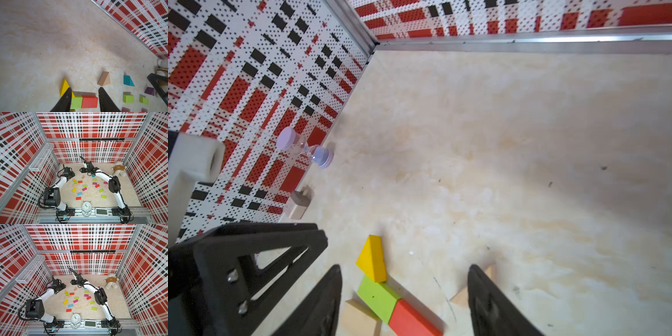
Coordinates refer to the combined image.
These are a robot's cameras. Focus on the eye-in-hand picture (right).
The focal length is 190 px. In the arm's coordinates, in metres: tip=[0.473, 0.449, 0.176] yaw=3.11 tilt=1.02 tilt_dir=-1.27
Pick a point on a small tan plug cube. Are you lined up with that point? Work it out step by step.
Small tan plug cube: pixel (299, 203)
Spot straight below the gripper: (469, 276)
Gap right in the picture: about -0.316 m
Gap up in the picture: about 0.118 m
Picture right, in the arm's axes = (cos(yaw), sin(yaw)) = (cos(3.11), sin(3.11)) = (-1.000, 0.032)
Picture up, in the arm's axes = (-sin(yaw), cos(yaw)) = (-0.032, -1.000)
Move = gap right * picture right + gap up * picture up = -0.316 * (-1.000, 0.032) + 0.118 * (-0.032, -1.000) = (0.312, -0.128) m
Target = tip + move = (0.473, 0.449) + (0.312, -0.128) = (0.785, 0.321) m
Length of the move = sqrt(0.312^2 + (-0.128)^2) = 0.337 m
Lined up (within 0.02 m)? 0.337 >= 0.02, so no
